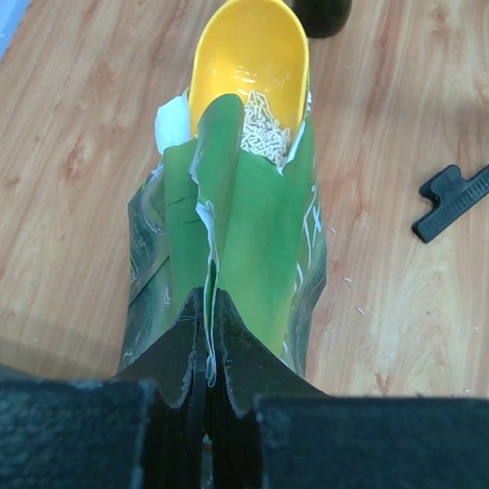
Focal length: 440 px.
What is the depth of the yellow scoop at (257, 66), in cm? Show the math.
Physical size ≈ 5.9 cm
Endpoints: (193, 66), (308, 66)
Size in pixels = 308 - 193 = 115 px
Depth = focal length × physical size / size in pixels = 440 × 5.9 / 115 = 22.6 cm
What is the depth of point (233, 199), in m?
0.172
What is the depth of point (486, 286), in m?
0.389
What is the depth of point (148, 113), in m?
0.494
